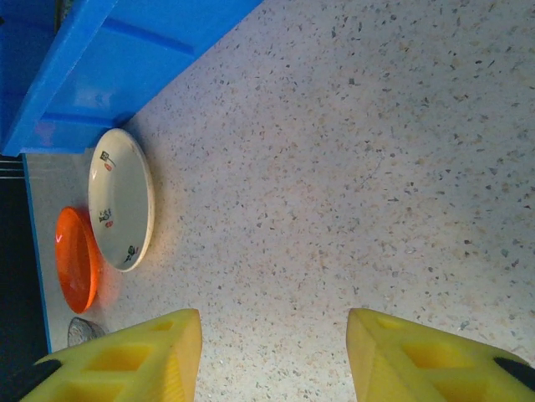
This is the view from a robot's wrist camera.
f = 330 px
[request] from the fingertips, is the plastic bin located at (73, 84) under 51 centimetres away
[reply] Yes.
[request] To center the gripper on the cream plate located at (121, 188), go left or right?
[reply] Left.
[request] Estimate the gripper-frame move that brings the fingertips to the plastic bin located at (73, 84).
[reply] Left: 6.1 inches, up: 1.7 inches, forward: 7.9 inches.
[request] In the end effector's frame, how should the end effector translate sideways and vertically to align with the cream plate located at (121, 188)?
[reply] Left: 6.8 inches, down: 3.1 inches.
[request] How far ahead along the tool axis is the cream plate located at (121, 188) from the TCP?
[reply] Approx. 10.8 inches.
